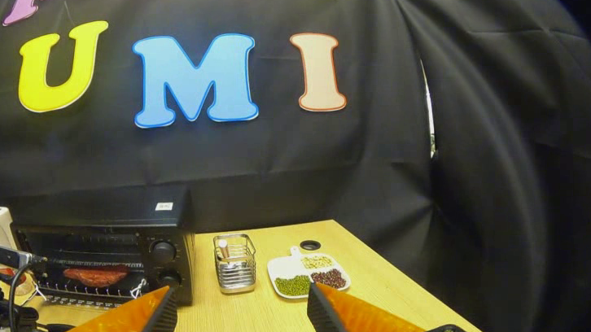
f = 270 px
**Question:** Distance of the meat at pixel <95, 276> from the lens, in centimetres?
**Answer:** roughly 32 cm

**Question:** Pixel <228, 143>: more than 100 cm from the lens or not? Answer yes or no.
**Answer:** no

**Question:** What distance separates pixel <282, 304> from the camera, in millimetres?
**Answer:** roughly 399 mm

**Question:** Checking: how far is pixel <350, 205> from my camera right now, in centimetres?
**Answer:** roughly 82 cm

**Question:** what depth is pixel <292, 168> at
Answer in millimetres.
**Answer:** roughly 750 mm

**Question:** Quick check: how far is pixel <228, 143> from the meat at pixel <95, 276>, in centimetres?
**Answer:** roughly 49 cm

